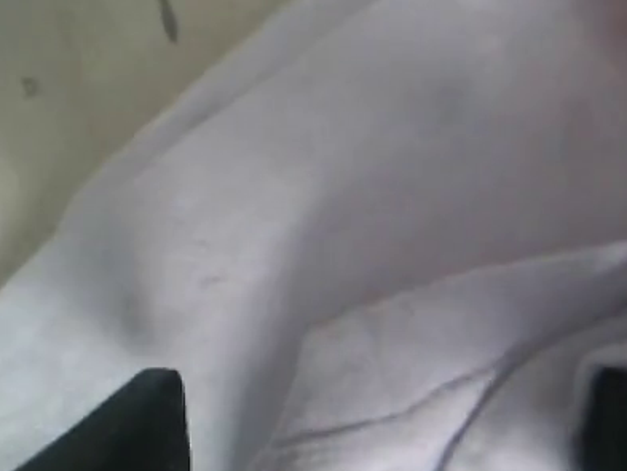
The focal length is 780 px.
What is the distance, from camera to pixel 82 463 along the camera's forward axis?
9.1 cm

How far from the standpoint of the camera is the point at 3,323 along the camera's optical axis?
0.152 m

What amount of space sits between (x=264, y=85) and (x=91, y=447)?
71 mm

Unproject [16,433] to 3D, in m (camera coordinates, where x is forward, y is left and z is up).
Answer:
(0.152, 0.054, -0.036)

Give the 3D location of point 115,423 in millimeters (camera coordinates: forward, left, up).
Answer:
(100, 24, -23)

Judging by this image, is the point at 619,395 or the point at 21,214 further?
the point at 21,214

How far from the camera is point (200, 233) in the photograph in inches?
5.59

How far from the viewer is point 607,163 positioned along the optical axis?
0.123m

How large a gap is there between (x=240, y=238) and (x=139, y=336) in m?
0.025

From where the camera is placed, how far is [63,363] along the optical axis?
5.87 inches

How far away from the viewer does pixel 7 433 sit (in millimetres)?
153

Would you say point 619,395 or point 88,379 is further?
point 88,379

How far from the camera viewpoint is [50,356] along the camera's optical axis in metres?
0.150

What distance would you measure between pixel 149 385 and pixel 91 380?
0.135ft

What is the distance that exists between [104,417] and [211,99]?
63mm

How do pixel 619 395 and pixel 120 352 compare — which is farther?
pixel 120 352

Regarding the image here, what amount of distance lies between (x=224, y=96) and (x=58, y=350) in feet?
0.181

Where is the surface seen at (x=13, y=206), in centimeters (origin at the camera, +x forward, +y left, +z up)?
(15.3, 5.5, 0.5)

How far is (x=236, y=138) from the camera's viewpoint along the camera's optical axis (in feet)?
0.464

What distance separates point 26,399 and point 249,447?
43 millimetres

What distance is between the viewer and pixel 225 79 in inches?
5.61
